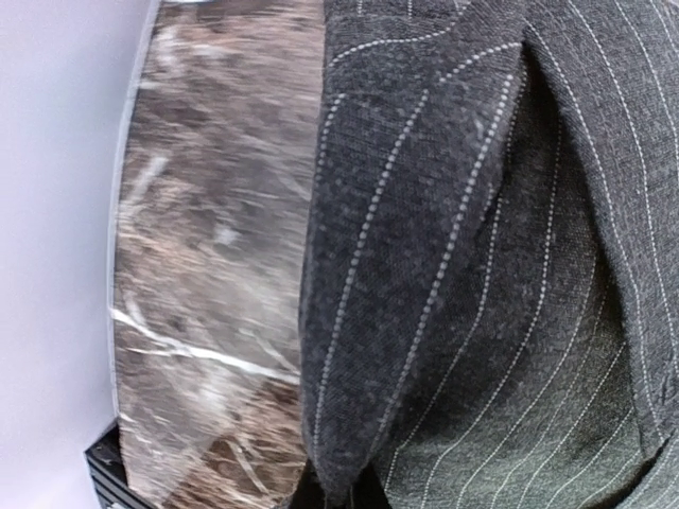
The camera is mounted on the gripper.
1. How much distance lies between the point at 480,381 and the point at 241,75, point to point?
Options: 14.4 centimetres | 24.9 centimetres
14.4 centimetres
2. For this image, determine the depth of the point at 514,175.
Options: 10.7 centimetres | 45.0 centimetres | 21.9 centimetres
10.7 centimetres
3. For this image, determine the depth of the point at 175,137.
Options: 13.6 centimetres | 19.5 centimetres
13.6 centimetres
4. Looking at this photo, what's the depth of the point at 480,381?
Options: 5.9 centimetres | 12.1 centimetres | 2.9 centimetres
12.1 centimetres
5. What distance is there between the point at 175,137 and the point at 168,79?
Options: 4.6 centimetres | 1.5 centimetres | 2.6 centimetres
2.6 centimetres
